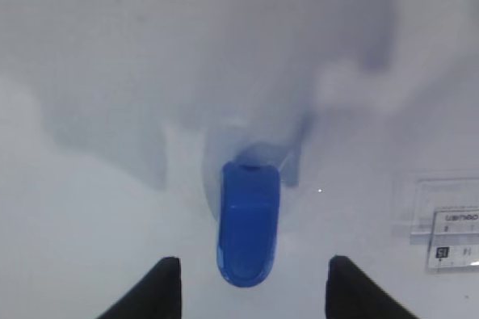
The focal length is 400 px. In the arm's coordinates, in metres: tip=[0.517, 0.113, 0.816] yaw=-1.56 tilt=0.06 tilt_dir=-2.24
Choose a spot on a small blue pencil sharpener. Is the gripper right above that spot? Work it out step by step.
Small blue pencil sharpener: at (250, 206)
Spot straight below the gripper: (253, 270)
Gap right in the picture ≈ -0.001 m
Gap up in the picture ≈ 0.020 m
Picture right, in the arm's axes = (cos(yaw), sin(yaw)) = (cos(-1.56), sin(-1.56)) = (0.011, -1.000)
Picture up, in the arm's axes = (-sin(yaw), cos(yaw)) = (1.000, 0.011)
Move = gap right · picture right + gap up · picture up = -0.001 · (0.011, -1.000) + 0.020 · (1.000, 0.011) = (0.020, 0.001) m
Target = tip + move = (0.517, 0.113) + (0.020, 0.001) = (0.537, 0.114) m
Distance to move = √(0.020² + 0.001²) = 0.02002 m
Lined up (within 0.02 m)? 0.02002 ≥ 0.02, so no
